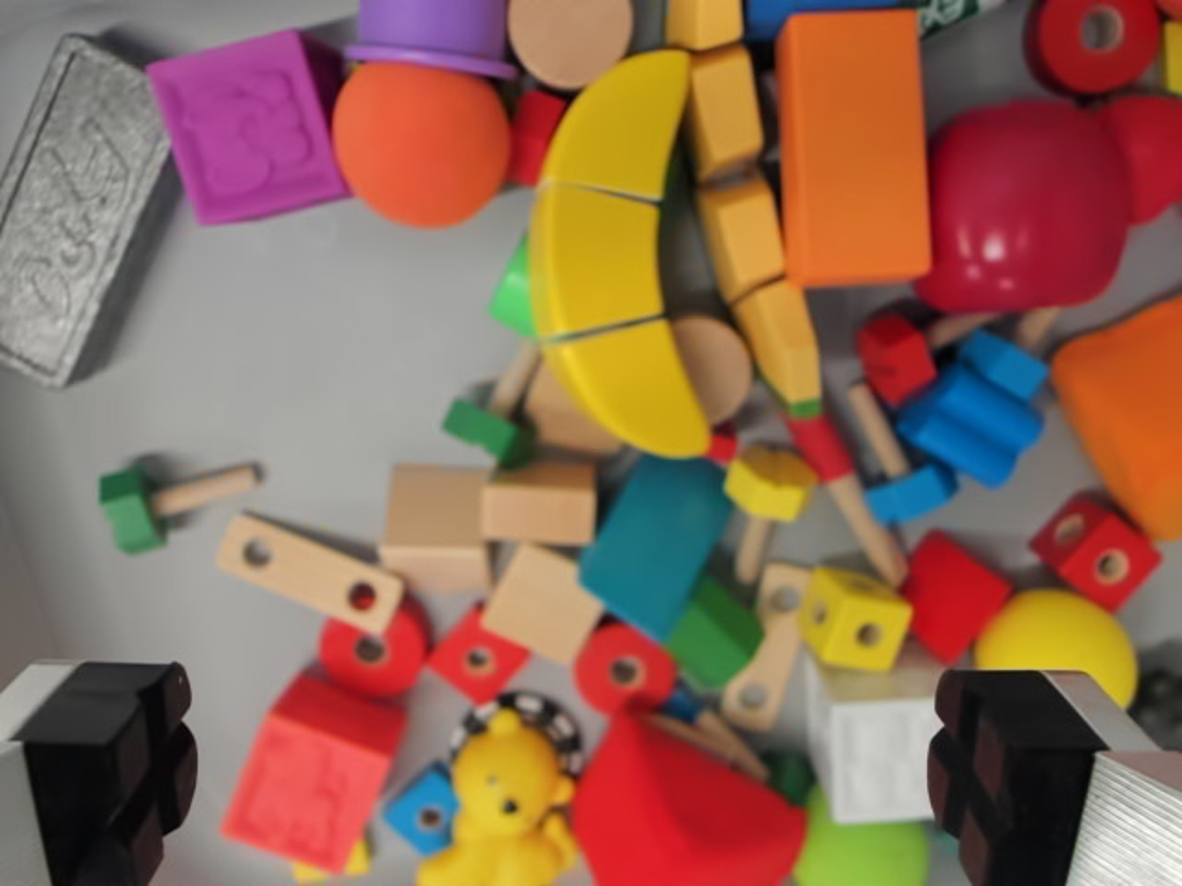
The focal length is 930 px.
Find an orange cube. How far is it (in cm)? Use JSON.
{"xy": [846, 65], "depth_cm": 31.8}
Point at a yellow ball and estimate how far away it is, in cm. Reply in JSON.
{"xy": [1048, 628], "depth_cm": 38.0}
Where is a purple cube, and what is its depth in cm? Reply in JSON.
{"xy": [244, 106], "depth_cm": 32.9}
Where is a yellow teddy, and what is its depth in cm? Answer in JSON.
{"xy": [510, 838], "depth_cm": 42.2}
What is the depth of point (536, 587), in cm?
40.3
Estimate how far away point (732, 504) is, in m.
0.40
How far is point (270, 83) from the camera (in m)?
0.33
